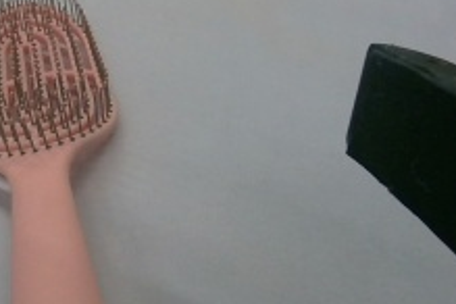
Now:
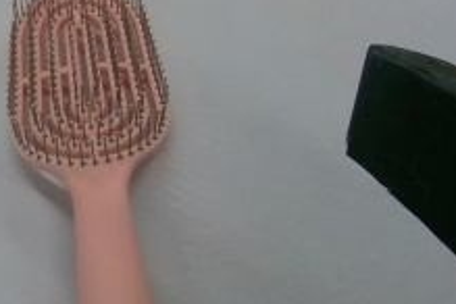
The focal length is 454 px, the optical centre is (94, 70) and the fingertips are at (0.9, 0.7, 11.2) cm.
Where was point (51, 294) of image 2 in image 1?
out of view
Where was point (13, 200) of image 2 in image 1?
out of view
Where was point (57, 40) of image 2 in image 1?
[4, 59]
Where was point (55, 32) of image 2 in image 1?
[2, 52]
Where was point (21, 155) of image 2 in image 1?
out of view
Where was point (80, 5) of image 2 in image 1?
[26, 27]
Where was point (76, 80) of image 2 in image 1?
[21, 89]
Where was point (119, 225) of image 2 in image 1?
[57, 202]
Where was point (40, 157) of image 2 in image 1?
out of view
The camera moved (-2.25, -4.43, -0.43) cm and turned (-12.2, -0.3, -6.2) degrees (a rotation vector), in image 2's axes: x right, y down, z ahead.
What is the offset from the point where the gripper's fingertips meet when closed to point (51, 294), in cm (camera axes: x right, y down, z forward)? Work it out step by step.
Match in image 1: out of view, so can't triangulate
Estimated depth ≈ 16.3 cm
Right of the camera = (x − centre x) × depth ÷ focal length = (51 − 94) × 16.3 ÷ 454 = -1.5 cm
Down from the camera = (y − centre y) × depth ÷ focal length = (294 − 70) × 16.3 ÷ 454 = 8.0 cm
From the fingertips = (right, down, depth) − fingertips = (-1.5, 8.0, 16.3) − (0.9, 0.7, 11.2) = (-2.4, 7.3, 5.1) cm
Between the fingers? no
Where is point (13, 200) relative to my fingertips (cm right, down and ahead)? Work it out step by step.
Match in image 1: out of view, so can't triangulate
Estimated depth ≈ 18.8 cm
Right of the camera = (x − centre x) × depth ÷ focal length = (13 − 94) × 18.8 ÷ 454 = -3.4 cm
Down from the camera = (y − centre y) × depth ÷ focal length = (200 − 70) × 18.8 ÷ 454 = 5.4 cm
From the fingertips = (right, down, depth) − fingertips = (-3.4, 5.4, 18.8) − (0.9, 0.7, 11.2) = (-4.3, 4.7, 7.6) cm
Between the fingers? no
